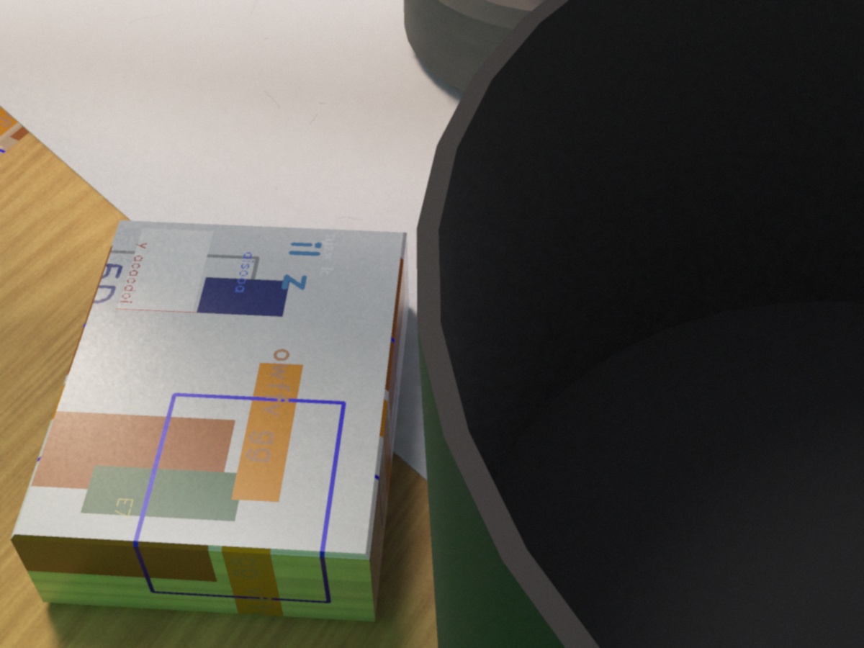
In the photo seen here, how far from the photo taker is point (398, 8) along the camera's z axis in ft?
1.292

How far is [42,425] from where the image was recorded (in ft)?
0.931

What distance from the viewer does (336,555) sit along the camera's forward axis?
0.752 ft

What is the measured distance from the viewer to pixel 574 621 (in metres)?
0.123

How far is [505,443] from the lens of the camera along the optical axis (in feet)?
0.871

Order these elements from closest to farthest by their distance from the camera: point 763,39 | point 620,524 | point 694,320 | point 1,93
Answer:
point 763,39
point 620,524
point 694,320
point 1,93

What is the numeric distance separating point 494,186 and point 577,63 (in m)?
0.029

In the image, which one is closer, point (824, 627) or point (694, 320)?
point (824, 627)

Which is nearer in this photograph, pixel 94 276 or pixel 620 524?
pixel 620 524

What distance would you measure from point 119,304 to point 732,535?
146 millimetres

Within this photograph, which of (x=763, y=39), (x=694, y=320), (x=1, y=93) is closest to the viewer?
(x=763, y=39)

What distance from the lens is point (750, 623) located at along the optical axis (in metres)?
0.244

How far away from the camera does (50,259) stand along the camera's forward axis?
0.320 m

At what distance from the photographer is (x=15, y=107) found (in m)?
0.361

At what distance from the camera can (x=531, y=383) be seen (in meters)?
0.264

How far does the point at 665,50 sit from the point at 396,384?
9.8 centimetres

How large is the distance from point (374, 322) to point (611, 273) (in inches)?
2.13

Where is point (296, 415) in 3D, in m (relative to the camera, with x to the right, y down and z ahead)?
(-0.029, 0.019, 0.251)

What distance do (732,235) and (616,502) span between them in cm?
6.9

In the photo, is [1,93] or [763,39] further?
[1,93]

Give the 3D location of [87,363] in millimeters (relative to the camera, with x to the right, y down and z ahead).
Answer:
(-75, 9, 260)

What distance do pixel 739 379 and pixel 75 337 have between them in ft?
0.540

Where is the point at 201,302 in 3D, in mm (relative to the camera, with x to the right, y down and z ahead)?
(-53, -5, 272)
